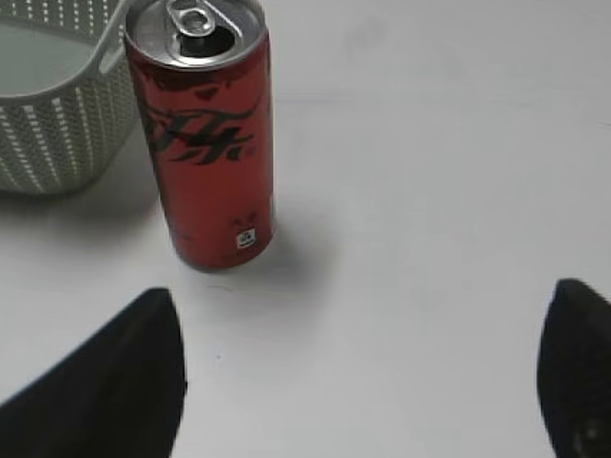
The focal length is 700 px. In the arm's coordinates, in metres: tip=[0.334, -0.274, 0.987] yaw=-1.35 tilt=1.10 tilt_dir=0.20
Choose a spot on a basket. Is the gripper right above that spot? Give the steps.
Basket: at (13, 152)
Where the gripper would land: below the image
Gap right in the image ≈ -0.156 m
Gap up in the image ≈ 0.170 m
Image right, in the arm's axes = (cos(yaw), sin(yaw)) = (cos(-1.35), sin(-1.35)) = (0.219, -0.976)
Image up, in the arm's axes = (-sin(yaw), cos(yaw)) = (0.976, 0.219)
Move = gap right × image right + gap up × image up = -0.156 × (0.219, -0.976) + 0.170 × (0.976, 0.219) = (0.132, 0.189) m
New position = tip + move = (0.334, -0.274) + (0.132, 0.189) = (0.466, -0.085) m
Distance to move = √(0.132² + 0.189²) = 0.231 m
Lined up (within 0.02 m)? 0.231 ≥ 0.02, so no
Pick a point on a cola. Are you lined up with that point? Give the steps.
Cola: at (206, 129)
Where the gripper would land: below the image
Gap right in the image ≈ -0.056 m
Gap up in the image ≈ 0.139 m
Image right, in the arm's axes = (cos(yaw), sin(yaw)) = (cos(-1.35), sin(-1.35)) = (0.219, -0.976)
Image up, in the arm's axes = (-sin(yaw), cos(yaw)) = (0.976, 0.219)
Move = gap right × image right + gap up × image up = -0.056 × (0.219, -0.976) + 0.139 × (0.976, 0.219) = (0.123, 0.085) m
New position = tip + move = (0.334, -0.274) + (0.123, 0.085) = (0.457, -0.189) m
Distance to move = √(0.123² + 0.085²) = 0.150 m
Lined up (within 0.02 m)? 0.150 ≥ 0.02, so no
